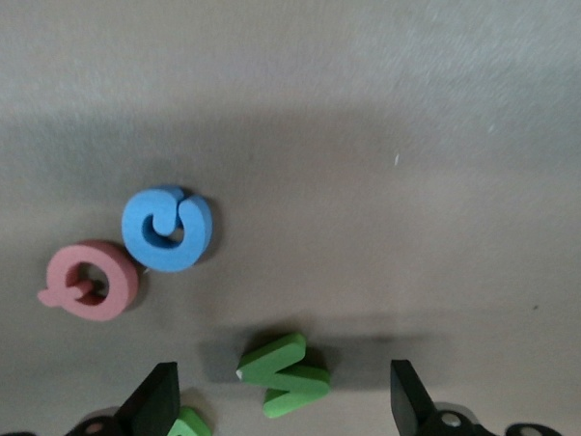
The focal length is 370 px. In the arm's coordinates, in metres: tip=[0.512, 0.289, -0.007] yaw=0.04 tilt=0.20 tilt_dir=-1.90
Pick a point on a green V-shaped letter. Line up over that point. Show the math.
Green V-shaped letter: pixel (285, 375)
Where the gripper would land: (284, 368)
Gap right in the image: about 0.002 m
Gap up in the image: about 0.005 m
Image right, in the arm's axes = (cos(yaw), sin(yaw)) = (cos(0.04), sin(0.04)) = (0.999, 0.040)
Image up, in the arm's axes = (-sin(yaw), cos(yaw)) = (-0.040, 0.999)
Move = gap right * image right + gap up * image up = 0.002 * (0.999, 0.040) + 0.005 * (-0.040, 0.999) = (0.002, 0.005) m
New position = tip + move = (0.512, 0.289) + (0.002, 0.005) = (0.514, 0.294) m
Distance to move = sqrt(0.002^2 + 0.005^2) = 0.005 m
Lined up before the move (within 0.02 m)? 0.005 < 0.02, so yes
